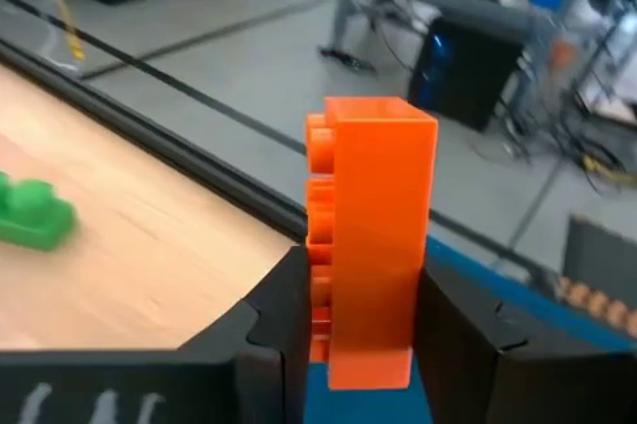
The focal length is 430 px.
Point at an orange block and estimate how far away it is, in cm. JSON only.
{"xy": [372, 134], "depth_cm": 8.5}
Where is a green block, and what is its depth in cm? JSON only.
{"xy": [15, 213], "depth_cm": 26.3}
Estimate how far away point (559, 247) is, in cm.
175.5
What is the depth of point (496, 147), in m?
2.222
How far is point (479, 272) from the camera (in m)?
0.243
